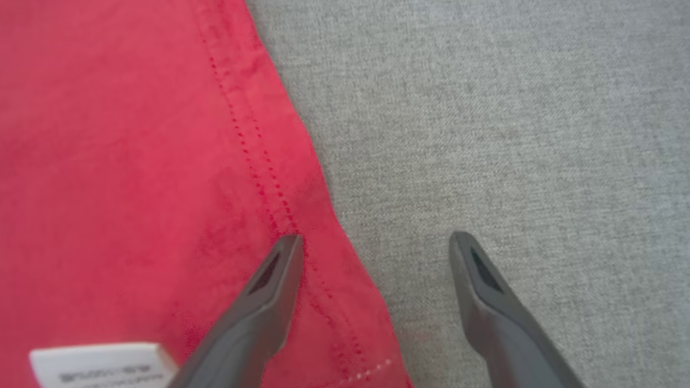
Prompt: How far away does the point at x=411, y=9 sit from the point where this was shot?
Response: 0.138 m

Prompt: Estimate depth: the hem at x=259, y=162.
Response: 0.119 m

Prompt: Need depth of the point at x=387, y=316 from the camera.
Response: 0.101 m

